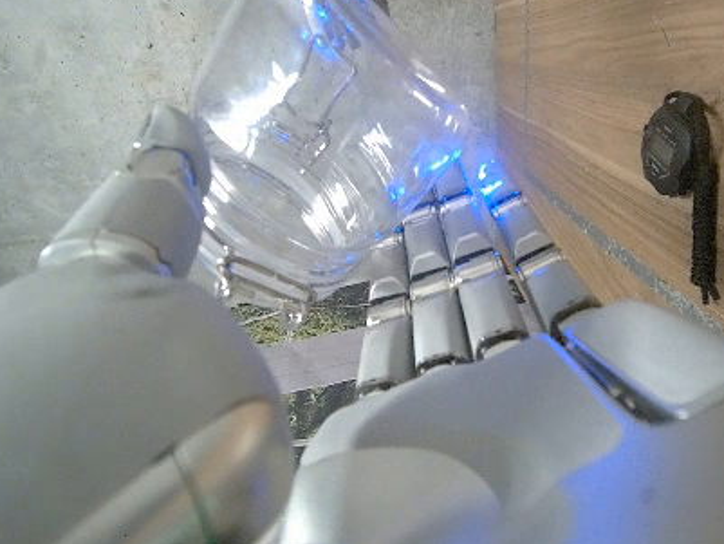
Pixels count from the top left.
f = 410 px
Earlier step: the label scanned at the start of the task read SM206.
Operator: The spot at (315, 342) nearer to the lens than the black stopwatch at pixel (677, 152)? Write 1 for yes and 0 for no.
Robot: 0
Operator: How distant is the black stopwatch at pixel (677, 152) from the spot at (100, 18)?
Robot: 1038 millimetres
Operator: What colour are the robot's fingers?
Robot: The robot's fingers are silvery grey.
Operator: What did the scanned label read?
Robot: The scanned label read SM206.
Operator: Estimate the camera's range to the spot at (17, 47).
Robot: 919 millimetres
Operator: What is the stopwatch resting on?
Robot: The stopwatch is on a wood-grained surface.
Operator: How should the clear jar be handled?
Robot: Grip it gently but securely.
